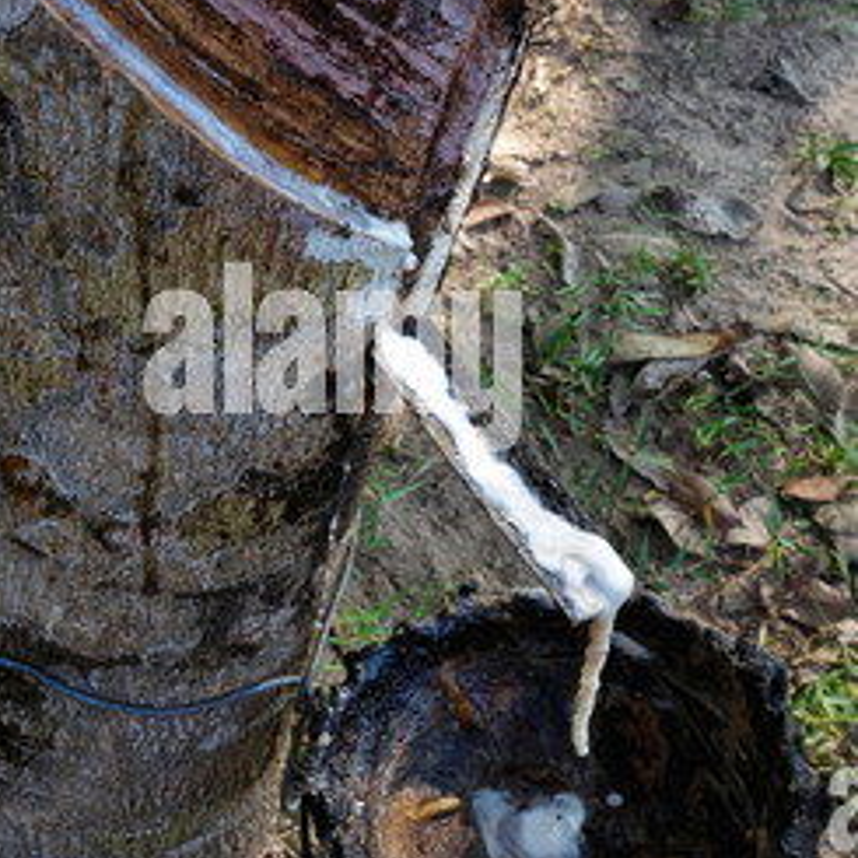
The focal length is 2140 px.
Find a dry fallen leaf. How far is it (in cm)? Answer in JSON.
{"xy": [670, 344], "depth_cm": 121.3}
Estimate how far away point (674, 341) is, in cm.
121.6
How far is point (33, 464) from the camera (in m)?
0.544
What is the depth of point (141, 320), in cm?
50.5
